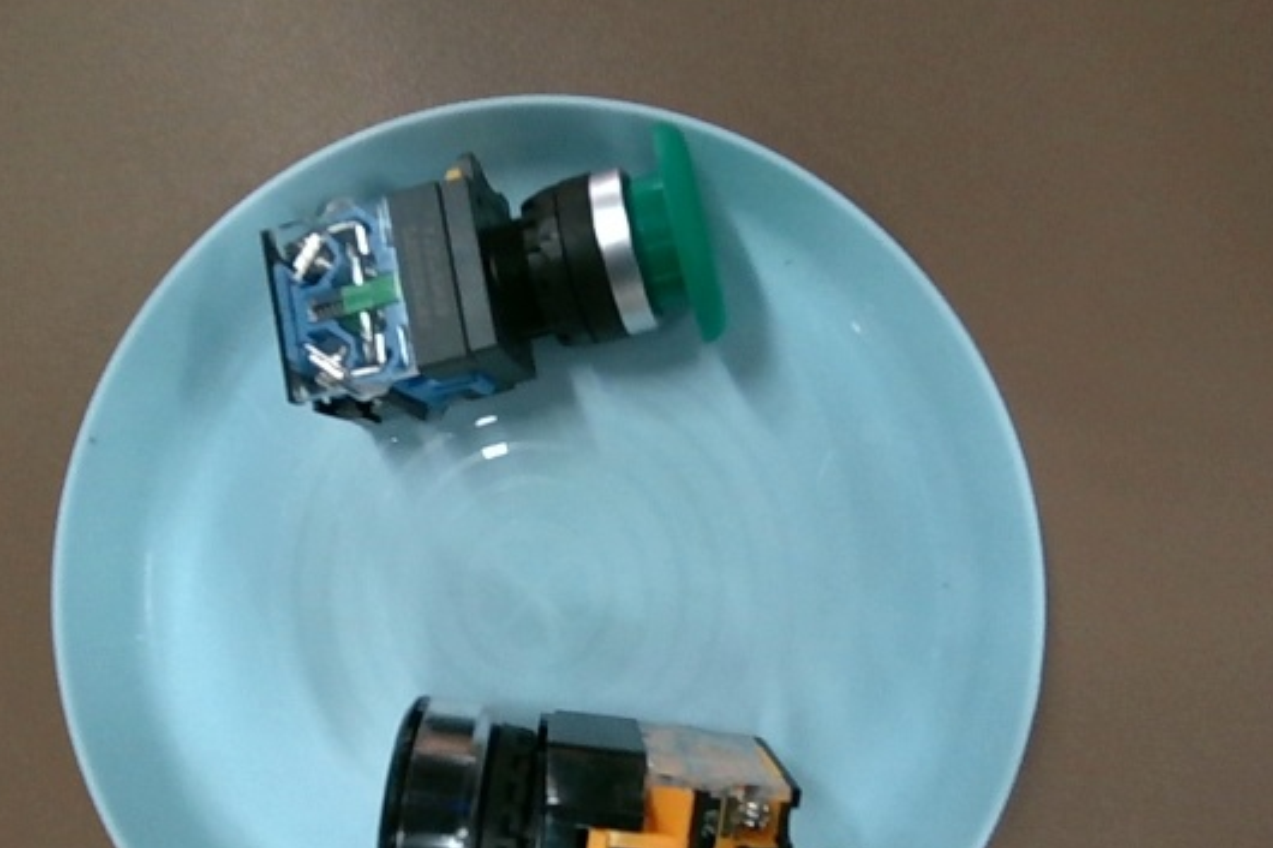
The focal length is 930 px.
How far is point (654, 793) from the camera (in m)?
0.150
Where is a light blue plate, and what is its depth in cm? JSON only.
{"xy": [765, 529], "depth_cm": 18.2}
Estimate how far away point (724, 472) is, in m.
0.183
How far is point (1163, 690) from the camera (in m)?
0.172
